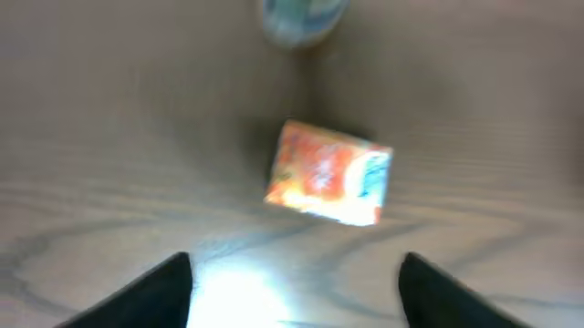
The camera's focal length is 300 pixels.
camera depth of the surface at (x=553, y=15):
24.9 centimeters.
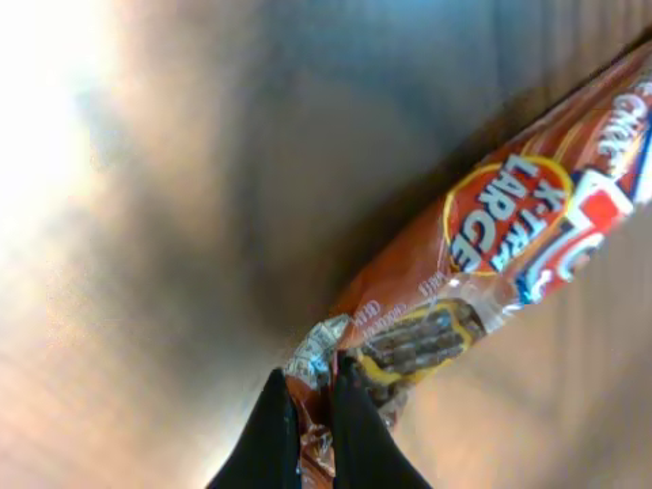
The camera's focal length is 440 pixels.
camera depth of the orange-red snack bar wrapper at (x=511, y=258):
9.2 centimeters.
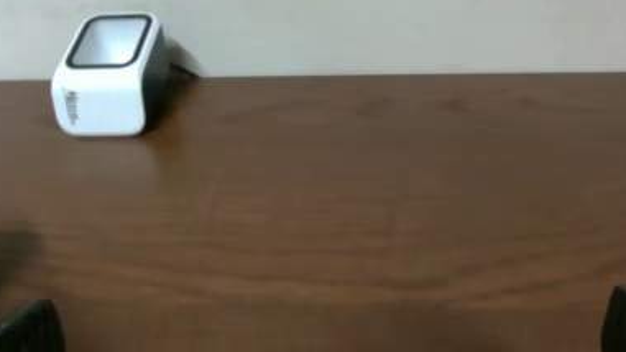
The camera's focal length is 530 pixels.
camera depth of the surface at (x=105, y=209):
41.7 centimeters.
